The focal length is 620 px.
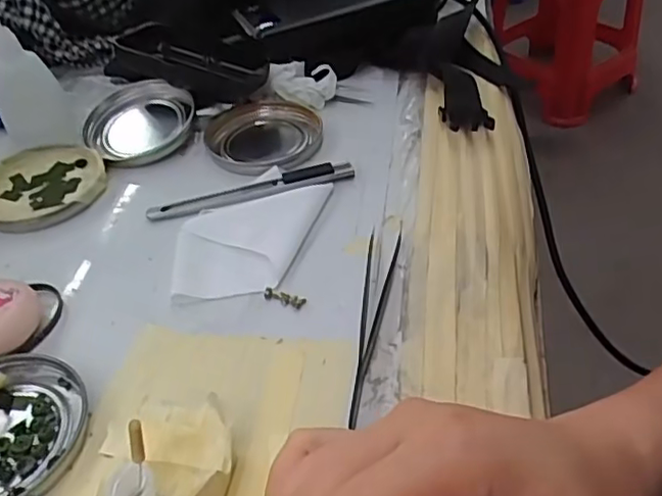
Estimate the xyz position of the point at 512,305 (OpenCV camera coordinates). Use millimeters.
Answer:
(90, 29, 307)

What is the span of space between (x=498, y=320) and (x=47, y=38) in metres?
0.412

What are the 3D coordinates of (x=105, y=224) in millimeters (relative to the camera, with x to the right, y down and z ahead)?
(-134, -14, 379)

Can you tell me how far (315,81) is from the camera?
46.3 cm

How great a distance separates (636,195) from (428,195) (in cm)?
147.4

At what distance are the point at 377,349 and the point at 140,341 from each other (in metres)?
0.117

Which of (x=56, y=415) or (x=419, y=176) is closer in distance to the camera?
(x=56, y=415)

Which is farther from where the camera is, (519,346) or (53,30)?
(53,30)

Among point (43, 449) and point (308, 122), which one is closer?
point (43, 449)

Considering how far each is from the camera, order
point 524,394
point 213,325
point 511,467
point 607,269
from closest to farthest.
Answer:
point 511,467 → point 524,394 → point 213,325 → point 607,269

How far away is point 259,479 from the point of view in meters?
0.250

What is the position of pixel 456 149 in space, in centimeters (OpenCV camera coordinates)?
(8.0, -6.3, 39.3)

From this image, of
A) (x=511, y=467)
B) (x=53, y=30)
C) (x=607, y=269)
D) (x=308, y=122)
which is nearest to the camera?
(x=511, y=467)

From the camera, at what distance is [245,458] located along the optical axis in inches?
10.22

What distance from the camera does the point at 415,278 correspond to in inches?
12.68

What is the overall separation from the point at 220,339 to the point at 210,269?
4.7cm

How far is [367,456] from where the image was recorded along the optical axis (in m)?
0.174

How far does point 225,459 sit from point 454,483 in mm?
93

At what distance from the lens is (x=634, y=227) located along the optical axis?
1595mm

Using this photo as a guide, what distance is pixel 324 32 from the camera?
469 mm

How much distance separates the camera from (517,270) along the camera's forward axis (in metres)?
0.326

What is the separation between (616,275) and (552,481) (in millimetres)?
1461

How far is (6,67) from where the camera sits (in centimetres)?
41.3
